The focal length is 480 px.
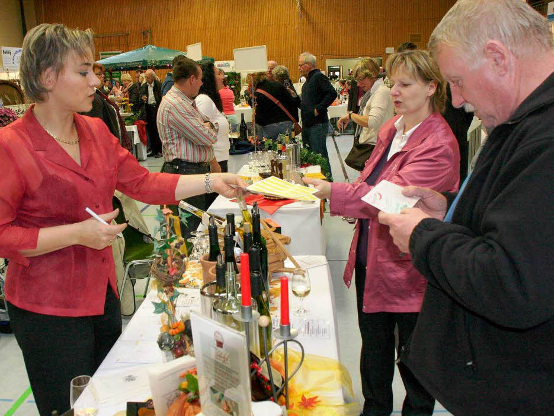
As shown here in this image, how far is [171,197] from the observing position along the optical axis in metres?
2.05

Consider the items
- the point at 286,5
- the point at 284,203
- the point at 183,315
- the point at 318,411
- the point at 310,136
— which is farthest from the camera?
the point at 286,5

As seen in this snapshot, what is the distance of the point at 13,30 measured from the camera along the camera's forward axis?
19846 millimetres

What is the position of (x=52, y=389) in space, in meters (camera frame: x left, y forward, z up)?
(0.77, 1.65, -0.62)

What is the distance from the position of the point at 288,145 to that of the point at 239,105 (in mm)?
8369

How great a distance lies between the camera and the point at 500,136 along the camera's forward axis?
1.02 metres

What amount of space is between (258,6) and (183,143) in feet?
54.7

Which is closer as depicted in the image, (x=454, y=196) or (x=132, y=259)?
(x=454, y=196)

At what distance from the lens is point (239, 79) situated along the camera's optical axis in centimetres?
1520

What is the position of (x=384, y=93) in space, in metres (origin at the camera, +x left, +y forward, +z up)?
(-1.11, 4.95, 1.17)

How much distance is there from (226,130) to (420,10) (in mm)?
15946

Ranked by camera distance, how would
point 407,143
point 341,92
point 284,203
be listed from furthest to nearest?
point 341,92
point 284,203
point 407,143

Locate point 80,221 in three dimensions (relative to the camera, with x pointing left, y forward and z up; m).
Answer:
(0.66, 1.62, -0.05)

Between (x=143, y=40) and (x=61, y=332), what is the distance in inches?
799

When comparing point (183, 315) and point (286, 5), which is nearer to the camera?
point (183, 315)

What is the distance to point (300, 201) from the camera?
3.35 meters

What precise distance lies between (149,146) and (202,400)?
11.0 metres

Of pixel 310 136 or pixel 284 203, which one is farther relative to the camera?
pixel 310 136

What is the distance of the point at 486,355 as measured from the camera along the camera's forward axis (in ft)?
3.42

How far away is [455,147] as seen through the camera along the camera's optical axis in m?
2.06

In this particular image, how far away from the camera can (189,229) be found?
4.18m

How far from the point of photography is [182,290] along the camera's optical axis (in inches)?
80.0

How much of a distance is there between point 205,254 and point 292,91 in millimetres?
6662
